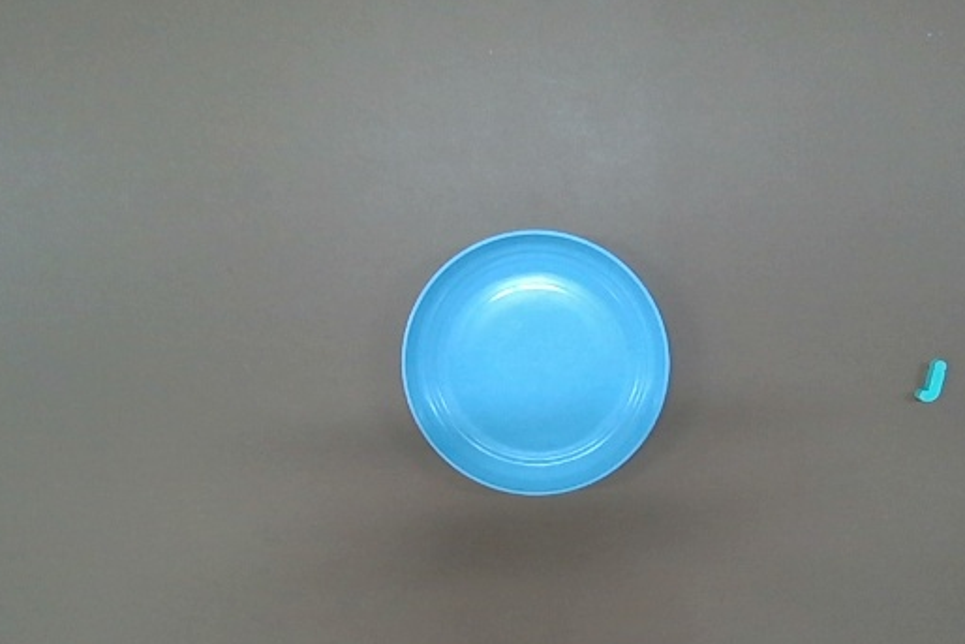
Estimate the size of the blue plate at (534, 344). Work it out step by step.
Real size ≈ 19.7 cm
Edge pixels: (402, 363), (669, 363)
Apparent size = 669 - 402 = 267 px
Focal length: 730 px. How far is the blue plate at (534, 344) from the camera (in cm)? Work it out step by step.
Distance from the camera = focal length * real size / apparent size = 730 * 19.7 / 267 = 53.9 cm
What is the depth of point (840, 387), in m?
0.561
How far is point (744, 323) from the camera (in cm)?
55.2
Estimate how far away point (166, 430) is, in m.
0.577
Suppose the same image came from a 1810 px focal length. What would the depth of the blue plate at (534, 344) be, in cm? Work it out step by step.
Distance from the camera = focal length * real size / apparent size = 1810 * 19.7 / 267 = 133.5 cm
